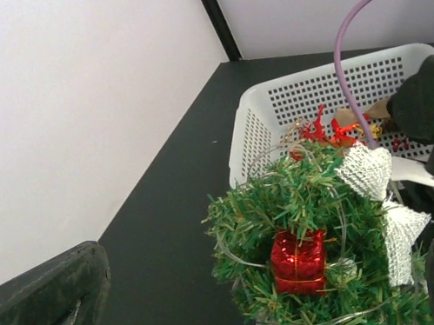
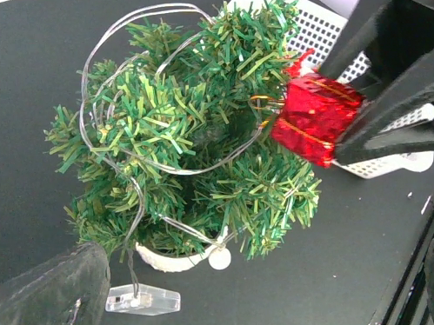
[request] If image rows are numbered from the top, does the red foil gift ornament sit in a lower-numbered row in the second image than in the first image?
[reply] Yes.
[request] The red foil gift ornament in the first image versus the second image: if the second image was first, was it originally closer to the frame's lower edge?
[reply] No.
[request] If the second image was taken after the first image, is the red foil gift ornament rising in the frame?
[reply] Yes.
